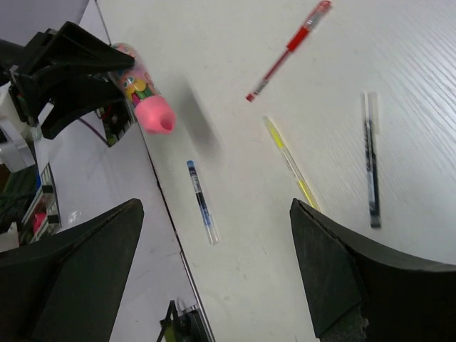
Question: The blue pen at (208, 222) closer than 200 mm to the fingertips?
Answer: No.

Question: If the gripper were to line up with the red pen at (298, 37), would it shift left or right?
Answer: right

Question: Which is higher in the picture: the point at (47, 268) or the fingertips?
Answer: The fingertips.

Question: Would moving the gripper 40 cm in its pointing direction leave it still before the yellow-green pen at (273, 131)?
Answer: No.

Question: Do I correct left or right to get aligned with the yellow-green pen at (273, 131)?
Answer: right

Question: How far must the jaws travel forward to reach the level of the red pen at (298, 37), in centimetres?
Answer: 26.9

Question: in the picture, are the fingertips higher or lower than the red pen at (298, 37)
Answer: Lower.

